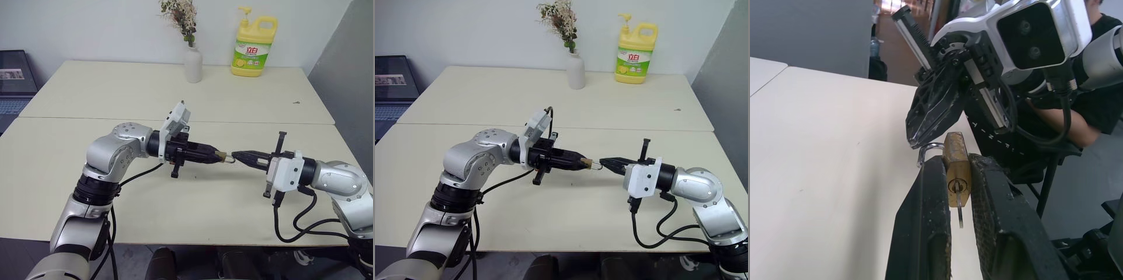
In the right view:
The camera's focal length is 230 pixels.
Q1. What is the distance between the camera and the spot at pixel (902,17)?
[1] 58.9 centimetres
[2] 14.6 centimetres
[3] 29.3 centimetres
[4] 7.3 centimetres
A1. 2

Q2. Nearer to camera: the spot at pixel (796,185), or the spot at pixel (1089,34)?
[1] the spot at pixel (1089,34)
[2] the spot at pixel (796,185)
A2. 1

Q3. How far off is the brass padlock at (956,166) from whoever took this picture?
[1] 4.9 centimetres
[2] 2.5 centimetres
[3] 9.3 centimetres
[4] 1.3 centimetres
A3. 3

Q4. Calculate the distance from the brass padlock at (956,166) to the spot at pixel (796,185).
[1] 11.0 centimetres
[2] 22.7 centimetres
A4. 2

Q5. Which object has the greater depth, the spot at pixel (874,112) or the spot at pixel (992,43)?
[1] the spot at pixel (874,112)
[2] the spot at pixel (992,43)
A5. 1

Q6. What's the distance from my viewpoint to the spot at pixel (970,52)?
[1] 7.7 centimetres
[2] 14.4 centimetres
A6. 2

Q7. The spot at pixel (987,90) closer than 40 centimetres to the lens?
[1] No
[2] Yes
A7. 2

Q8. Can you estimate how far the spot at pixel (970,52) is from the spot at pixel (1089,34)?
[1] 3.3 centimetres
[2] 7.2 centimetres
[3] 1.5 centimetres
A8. 2

